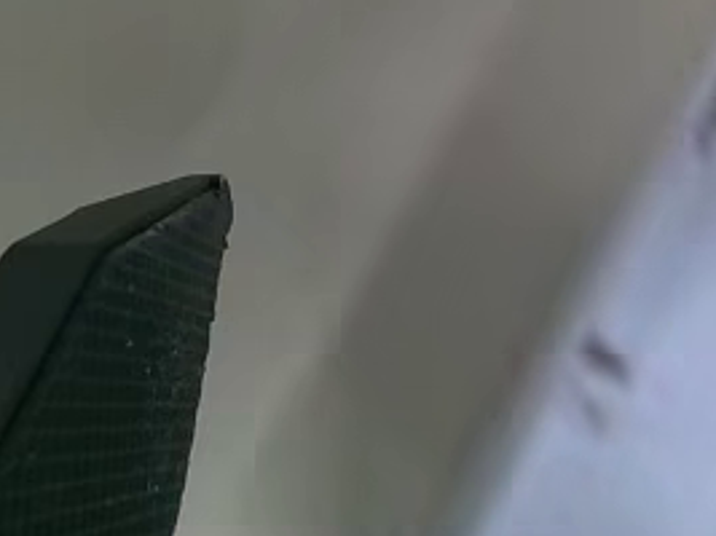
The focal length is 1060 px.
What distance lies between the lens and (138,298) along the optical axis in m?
0.083

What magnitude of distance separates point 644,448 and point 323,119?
0.056 meters

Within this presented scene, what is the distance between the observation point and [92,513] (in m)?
0.075

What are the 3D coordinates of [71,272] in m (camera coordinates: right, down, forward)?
(-0.019, 0.000, 0.076)

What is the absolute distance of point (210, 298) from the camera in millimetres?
101

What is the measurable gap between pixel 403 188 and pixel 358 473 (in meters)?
0.034

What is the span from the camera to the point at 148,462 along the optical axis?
0.280 feet

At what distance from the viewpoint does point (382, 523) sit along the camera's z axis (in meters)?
0.130

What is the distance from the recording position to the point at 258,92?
0.431 feet

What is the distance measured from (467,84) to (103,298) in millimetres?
67

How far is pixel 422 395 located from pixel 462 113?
0.035 m

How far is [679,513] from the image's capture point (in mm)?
127

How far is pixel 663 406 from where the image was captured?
127 mm

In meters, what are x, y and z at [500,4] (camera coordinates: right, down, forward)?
(0.018, -0.033, 0.130)

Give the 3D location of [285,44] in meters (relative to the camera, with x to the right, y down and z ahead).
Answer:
(-0.009, -0.028, 0.131)

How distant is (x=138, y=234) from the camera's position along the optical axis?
0.274ft
